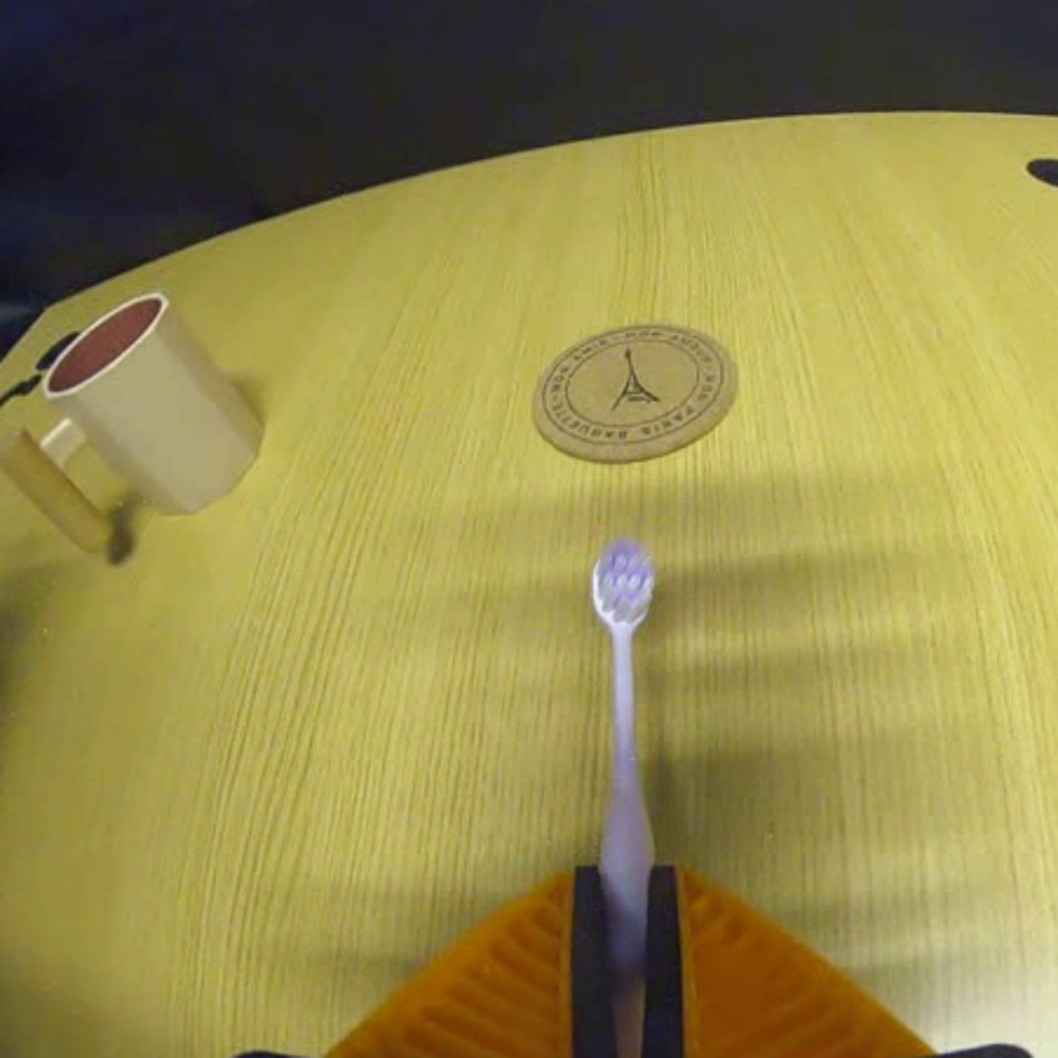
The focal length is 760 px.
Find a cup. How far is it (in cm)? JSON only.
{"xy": [137, 390], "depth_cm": 28.1}
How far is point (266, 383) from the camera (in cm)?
39.3
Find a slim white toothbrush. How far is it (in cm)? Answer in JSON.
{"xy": [627, 566], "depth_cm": 19.9}
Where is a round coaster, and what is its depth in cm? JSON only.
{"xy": [639, 390], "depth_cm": 31.4}
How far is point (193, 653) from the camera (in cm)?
28.5
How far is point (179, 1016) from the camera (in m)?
0.190
